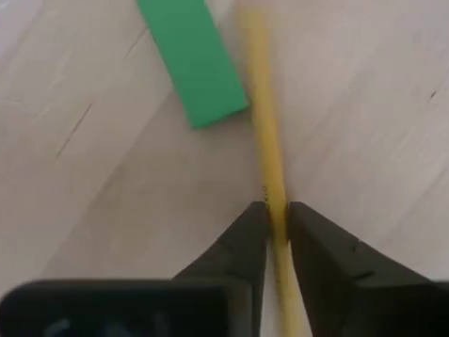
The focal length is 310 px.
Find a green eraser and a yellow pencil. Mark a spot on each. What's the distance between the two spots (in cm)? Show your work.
Green eraser: pixel (179, 21), depth ≈ 8.9 cm
Yellow pencil: pixel (252, 15), depth ≈ 9.2 cm
Gap in the image plane ≈ 2.2 cm
Depth gap = 9.2 - 8.9 = 0.3 cm
Distance = sqrt(gap in the image plane^2 + depth gap^2) = sqrt(2.2^2 + 0.3^2) = 2.2 cm
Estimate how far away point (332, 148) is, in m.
0.101
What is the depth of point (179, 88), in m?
0.093
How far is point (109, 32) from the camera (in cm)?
9.1
